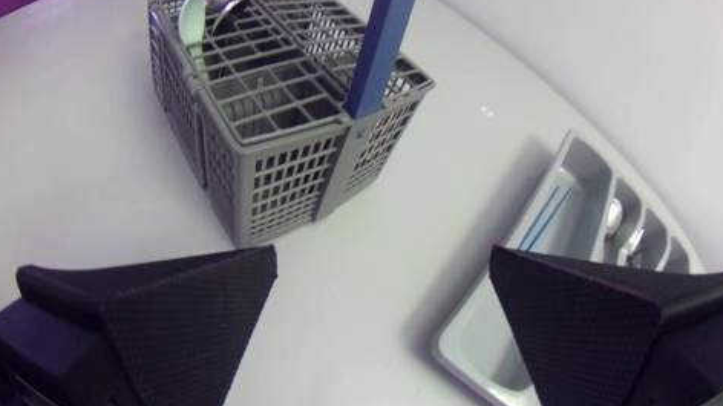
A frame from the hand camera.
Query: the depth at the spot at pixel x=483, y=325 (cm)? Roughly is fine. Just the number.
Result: 26
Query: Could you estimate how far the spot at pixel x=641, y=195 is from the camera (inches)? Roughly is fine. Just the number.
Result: 14
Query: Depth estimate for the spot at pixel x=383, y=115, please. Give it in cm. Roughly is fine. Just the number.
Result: 19
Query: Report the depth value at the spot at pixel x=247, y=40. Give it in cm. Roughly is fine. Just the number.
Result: 19
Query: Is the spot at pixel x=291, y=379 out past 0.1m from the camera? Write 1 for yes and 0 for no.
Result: 1
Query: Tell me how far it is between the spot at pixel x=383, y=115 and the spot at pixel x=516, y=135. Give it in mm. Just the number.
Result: 320
